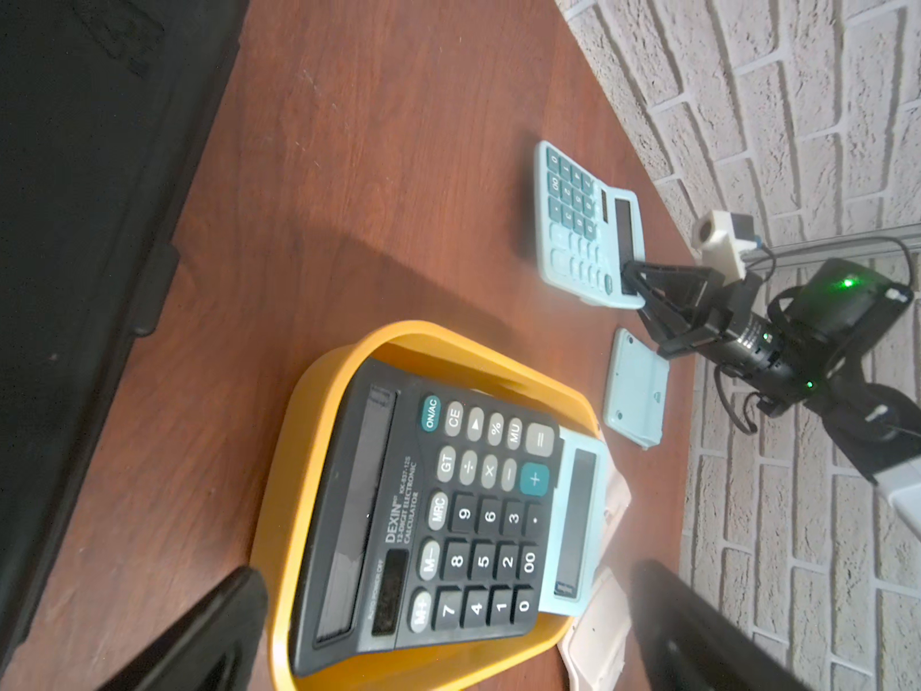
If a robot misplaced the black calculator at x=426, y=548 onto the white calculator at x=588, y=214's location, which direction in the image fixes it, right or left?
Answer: Left.
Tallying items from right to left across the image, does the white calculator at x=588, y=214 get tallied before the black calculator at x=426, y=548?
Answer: Yes.
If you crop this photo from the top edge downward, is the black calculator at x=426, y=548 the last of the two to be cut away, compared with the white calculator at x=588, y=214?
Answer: Yes.
